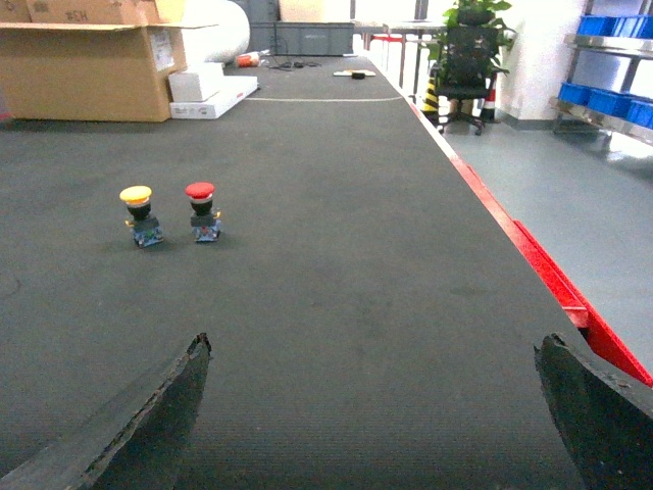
Along where the gripper points, the separation between its tips and the red edge strip @ <602, 339> is 25.9 cm.
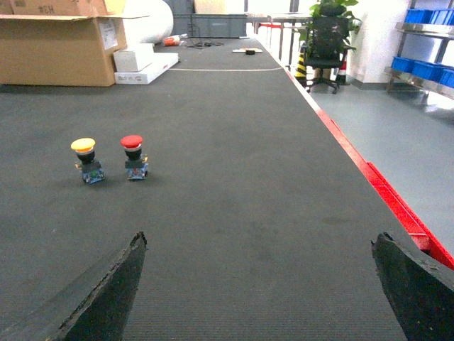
Along where the gripper points, the separation between its tips and the red edge strip is 25.2 cm.
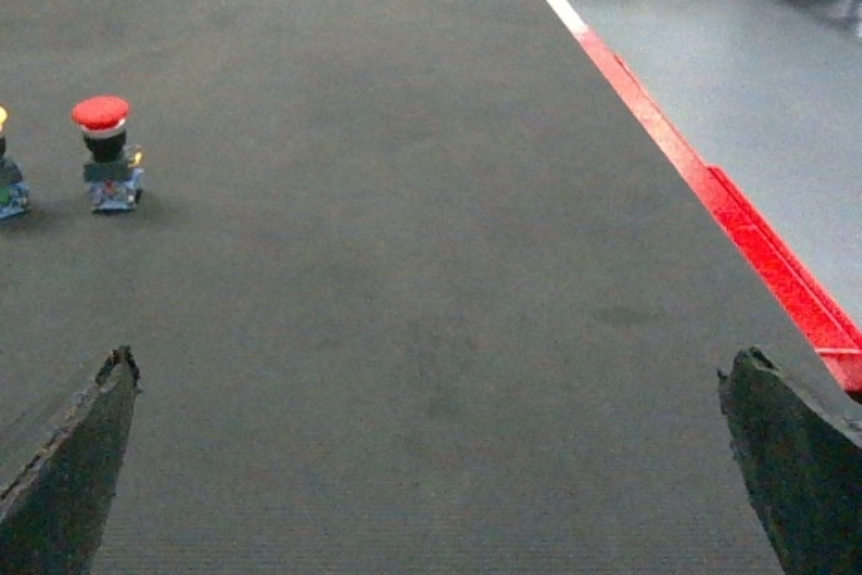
Along where the gripper points, the separation between its tips and the red edge strip is 24.4 cm.
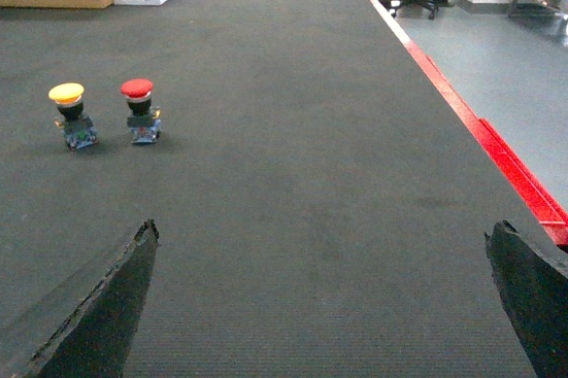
Along where the gripper points, the separation between its tips and the red edge strip is 26.1 cm.
